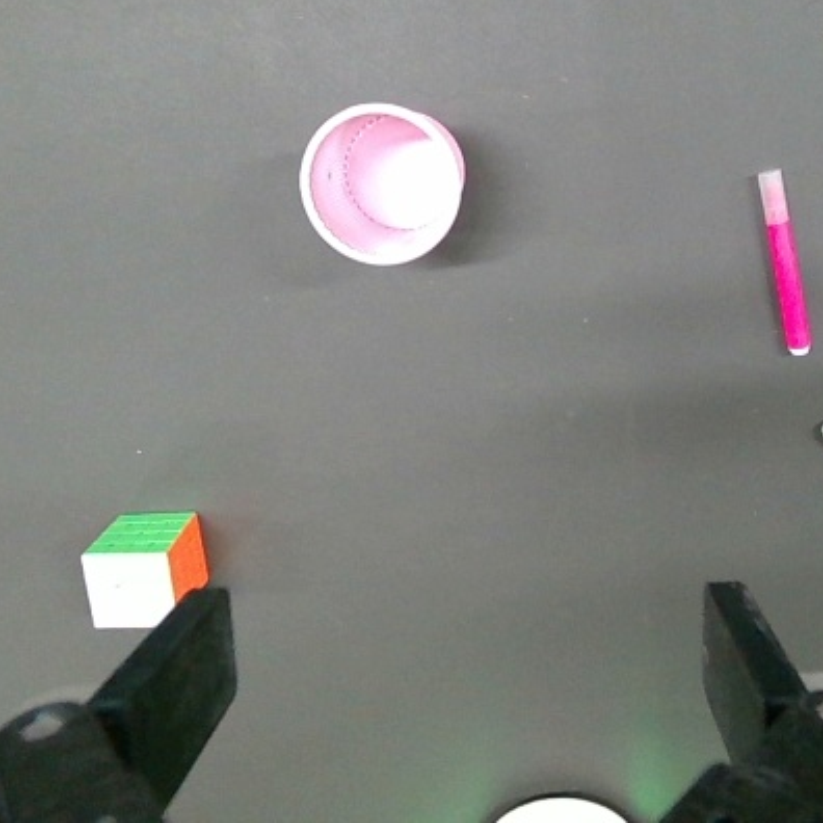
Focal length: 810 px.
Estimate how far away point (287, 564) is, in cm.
62.6
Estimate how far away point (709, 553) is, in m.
0.625
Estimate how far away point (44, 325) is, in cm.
57.3
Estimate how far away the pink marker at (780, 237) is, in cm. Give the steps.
Real size ≈ 13.2 cm
Edge pixels: (769, 170), (801, 354)
Size in the image = sqrt((801 - 769)^2 + (354 - 170)^2) = 187 px
Depth = focal length * real size / size in the image = 810 * 13.2 / 187 = 57.2 cm
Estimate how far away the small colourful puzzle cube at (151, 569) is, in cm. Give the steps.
Real size ≈ 8.4 cm
Edge pixels: (84, 573), (207, 567)
Size in the image = sqrt((207 - 84)^2 + (573 - 567)^2) = 123 px
Depth = focal length * real size / size in the image = 810 * 8.4 / 123 = 55.3 cm
